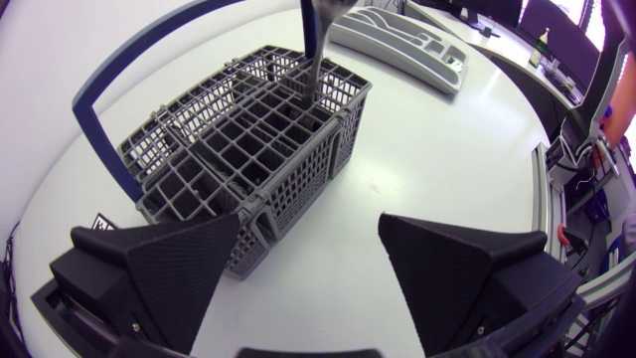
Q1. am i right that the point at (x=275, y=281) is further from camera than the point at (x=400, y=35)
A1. no

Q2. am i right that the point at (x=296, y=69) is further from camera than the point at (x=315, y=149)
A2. yes

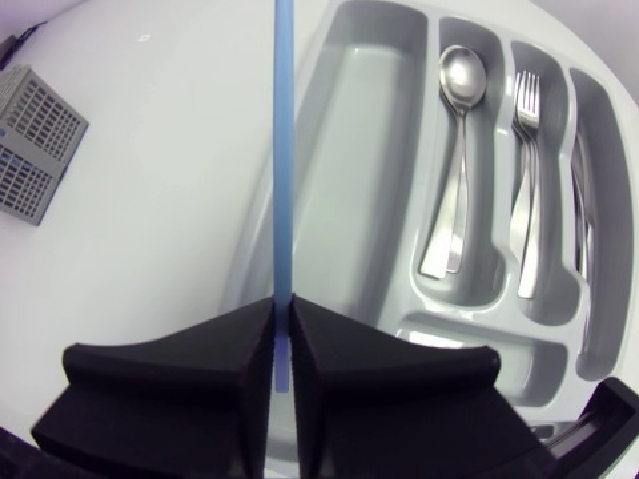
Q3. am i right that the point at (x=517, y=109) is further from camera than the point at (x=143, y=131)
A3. no

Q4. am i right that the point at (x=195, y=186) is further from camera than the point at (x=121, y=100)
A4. no

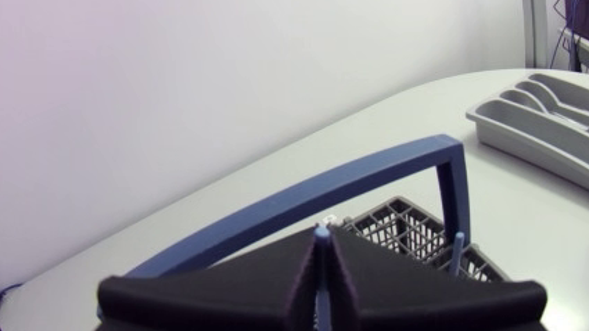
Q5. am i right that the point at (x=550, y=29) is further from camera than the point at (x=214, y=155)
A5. yes

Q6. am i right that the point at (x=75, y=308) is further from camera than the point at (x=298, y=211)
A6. yes

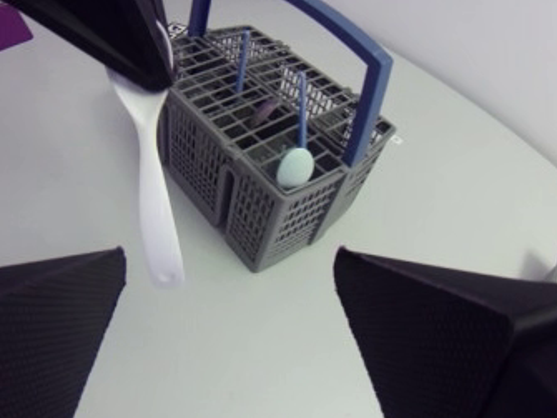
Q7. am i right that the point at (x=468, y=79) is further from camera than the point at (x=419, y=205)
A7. yes

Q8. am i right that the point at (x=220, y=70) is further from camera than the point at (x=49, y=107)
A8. no

